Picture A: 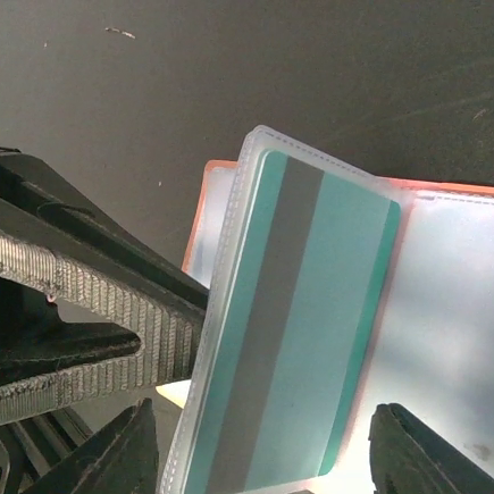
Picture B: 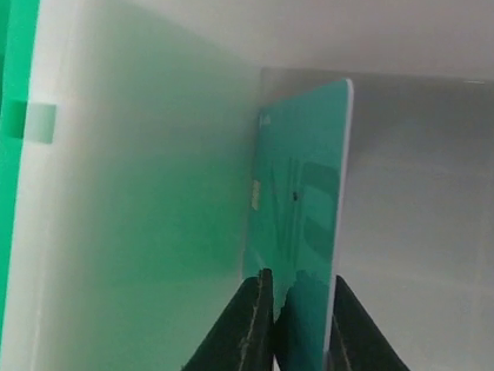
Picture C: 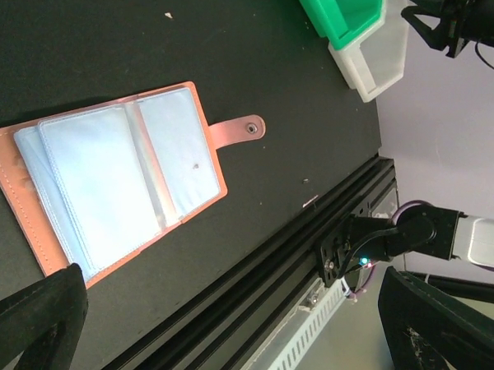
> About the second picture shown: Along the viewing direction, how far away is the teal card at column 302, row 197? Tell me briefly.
Looks like 9.3 cm.
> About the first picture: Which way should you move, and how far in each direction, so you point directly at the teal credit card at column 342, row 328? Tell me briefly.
Slide 2.2 cm to the right and 0.3 cm up.
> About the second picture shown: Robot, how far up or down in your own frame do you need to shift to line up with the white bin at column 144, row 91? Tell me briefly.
Go 4.0 cm up.
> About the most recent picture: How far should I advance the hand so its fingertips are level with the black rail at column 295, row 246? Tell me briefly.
Looks like 25.2 cm.
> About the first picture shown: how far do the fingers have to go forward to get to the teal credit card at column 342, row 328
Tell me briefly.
Roughly 3.5 cm.
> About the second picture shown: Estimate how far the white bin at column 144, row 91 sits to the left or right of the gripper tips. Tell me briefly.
About 3.0 cm to the left, I think.
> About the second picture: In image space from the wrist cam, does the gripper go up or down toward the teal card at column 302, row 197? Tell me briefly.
Go up to aim at the teal card at column 302, row 197.
